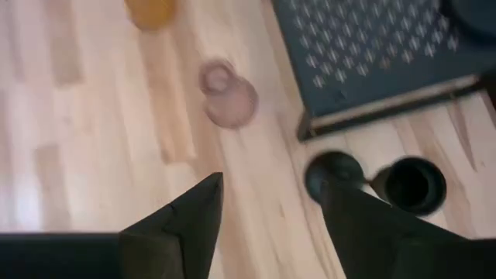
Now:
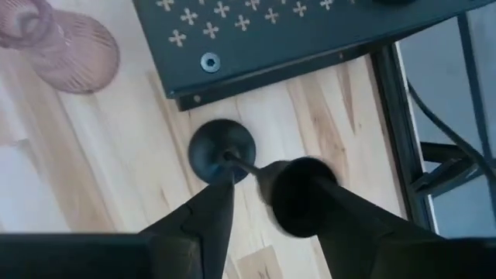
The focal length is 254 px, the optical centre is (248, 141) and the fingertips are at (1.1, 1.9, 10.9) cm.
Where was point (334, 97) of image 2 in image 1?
[446, 134]
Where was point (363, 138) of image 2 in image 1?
[486, 176]
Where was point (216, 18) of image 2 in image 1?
[345, 69]
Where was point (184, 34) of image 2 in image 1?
[323, 78]
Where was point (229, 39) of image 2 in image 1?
[354, 81]
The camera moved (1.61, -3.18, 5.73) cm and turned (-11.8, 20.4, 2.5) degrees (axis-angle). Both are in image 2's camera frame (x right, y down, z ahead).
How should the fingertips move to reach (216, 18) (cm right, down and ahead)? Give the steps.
Same point in image 1: (345, 69)
Lens distortion: small
With the camera's turn undone = (345, 69) rotated by (11.8, -20.4, -2.5) degrees = (249, 13)
Shift in x = 249 - 216 = 33 px
Pixels from centre = 249 - 248 = 1 px
Depth = (focal length · move right - pixels from centre · move ahead) / shift = (254 · 1.61 - 1 · 5.73) / 33 = (408.94 - 5.73) / 33 = 403.21 / 33 = 12.2 cm
Right of the camera = (x - centre x) · depth / focal length = (216 - 248) · 12.2 / 254 = -1.5 cm
Down from the camera = (y - centre y) · depth / focal length = (18 - 141) · 12.2 / 254 = -5.9 cm
From the fingertips = (right, down, depth) - fingertips = (-1.5, -5.9, 12.2) - (1.1, 1.9, 10.9) = (-2.6, -7.8, 1.3) cm
Between the fingers? no
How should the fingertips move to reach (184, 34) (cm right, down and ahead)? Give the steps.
Same point in image 1: (323, 78)
Lens distortion: small
With the camera's turn undone = (323, 78) rotated by (11.8, -20.4, -2.5) degrees = (228, 20)
Shift in x = 228 - 184 = 44 px
Pixels from centre = 228 - 248 = -20 px
Depth = (focal length · move right - pixels from centre · move ahead) / shift = (254 · 1.61 - (-20) · 5.73) / 44 = (408.94 - (-114.6)) / 44 = 523.54 / 44 = 11.9 cm
Right of the camera = (x - centre x) · depth / focal length = (184 - 248) · 11.9 / 254 = -3.0 cm
Down from the camera = (y - centre y) · depth / focal length = (34 - 141) · 11.9 / 254 = -5.0 cm
From the fingertips = (right, down, depth) - fingertips = (-3.0, -5.0, 11.9) - (1.1, 1.9, 10.9) = (-4.1, -6.9, 1.0) cm
Between the fingers? no
